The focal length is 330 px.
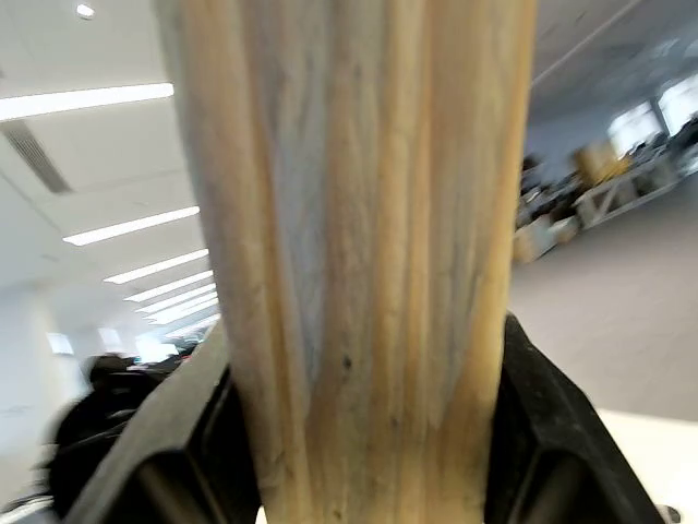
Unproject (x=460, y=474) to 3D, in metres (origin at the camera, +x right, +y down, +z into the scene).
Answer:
(0.019, 0.037, 0.063)

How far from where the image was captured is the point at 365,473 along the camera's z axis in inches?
2.50

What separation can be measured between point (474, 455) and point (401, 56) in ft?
0.21

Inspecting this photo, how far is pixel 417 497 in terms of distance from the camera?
0.211 ft

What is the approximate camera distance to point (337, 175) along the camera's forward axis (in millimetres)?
50

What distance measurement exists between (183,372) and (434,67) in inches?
2.57

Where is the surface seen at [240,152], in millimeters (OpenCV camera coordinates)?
(-18, -19, 50)

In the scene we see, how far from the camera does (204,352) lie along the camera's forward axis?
2.64 inches

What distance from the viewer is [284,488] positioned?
0.211 feet

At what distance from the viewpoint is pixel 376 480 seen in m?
0.06

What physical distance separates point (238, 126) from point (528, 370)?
0.06 metres

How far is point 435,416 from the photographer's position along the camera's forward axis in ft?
0.20

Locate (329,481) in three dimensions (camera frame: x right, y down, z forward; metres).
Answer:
(-0.006, 0.040, 0.065)

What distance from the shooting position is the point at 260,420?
60 mm

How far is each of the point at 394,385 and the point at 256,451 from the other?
0.03m

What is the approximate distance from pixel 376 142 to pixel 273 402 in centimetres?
4.7

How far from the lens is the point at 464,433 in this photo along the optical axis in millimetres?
60

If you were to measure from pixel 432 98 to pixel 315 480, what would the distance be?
2.73 inches
